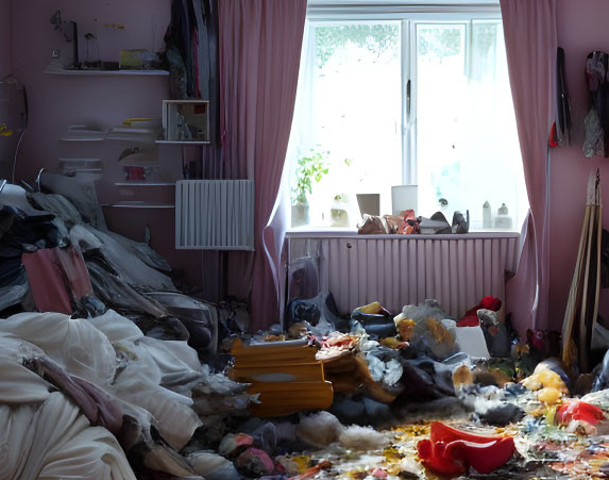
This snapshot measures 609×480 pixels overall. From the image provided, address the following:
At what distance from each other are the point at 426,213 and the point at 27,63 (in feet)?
8.98

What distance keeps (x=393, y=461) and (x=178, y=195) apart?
97.9 inches

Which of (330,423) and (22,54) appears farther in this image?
(22,54)

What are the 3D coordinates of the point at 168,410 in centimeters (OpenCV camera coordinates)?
(-52, 66, 348)

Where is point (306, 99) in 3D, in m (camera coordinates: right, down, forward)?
(0.02, -0.92, 5.84)

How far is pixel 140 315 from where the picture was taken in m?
4.67

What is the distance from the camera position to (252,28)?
221 inches

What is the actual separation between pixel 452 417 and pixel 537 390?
637mm

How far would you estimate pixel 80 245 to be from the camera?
15.6ft

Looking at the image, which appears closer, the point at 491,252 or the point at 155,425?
the point at 155,425

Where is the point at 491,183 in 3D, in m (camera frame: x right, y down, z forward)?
(1.24, -0.37, 5.78)

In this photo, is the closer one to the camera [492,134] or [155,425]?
[155,425]

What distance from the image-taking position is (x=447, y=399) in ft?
14.6

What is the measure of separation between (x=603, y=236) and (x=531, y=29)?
138 centimetres

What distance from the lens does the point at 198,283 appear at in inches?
228

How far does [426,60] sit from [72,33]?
226 cm

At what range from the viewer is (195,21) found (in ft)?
18.5

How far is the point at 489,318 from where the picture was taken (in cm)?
536

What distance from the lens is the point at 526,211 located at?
555 centimetres

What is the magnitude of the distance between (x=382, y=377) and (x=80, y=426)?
1894mm

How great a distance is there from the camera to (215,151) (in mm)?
5671
